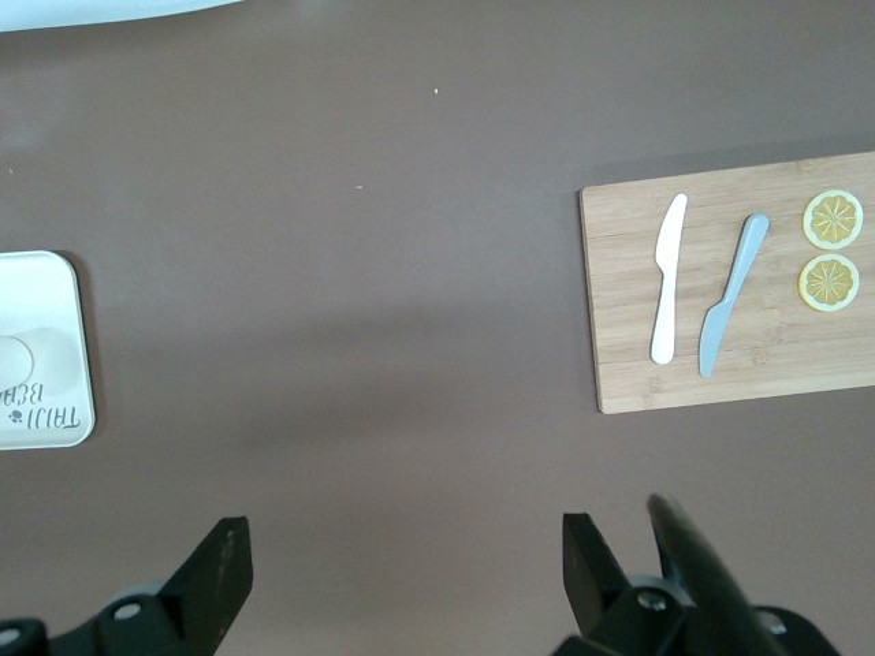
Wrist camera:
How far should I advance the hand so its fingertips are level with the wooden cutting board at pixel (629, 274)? 38.9 centimeters
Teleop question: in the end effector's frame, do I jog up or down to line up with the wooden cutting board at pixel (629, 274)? up
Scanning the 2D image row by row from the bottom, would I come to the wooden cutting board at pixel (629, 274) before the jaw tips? no
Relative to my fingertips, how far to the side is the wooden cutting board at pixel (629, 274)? 20.9 centimeters to the right
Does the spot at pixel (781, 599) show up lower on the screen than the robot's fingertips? yes
